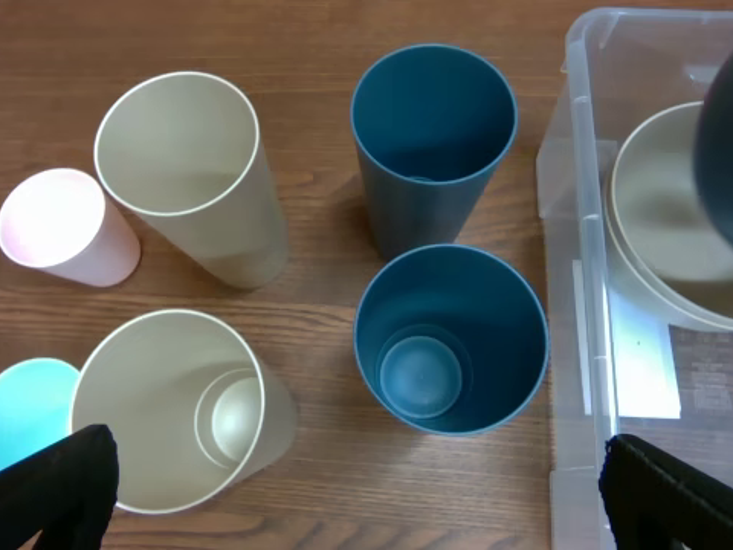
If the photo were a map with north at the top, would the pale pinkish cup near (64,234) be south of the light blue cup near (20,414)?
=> no
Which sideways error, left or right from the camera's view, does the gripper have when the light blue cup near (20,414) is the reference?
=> right
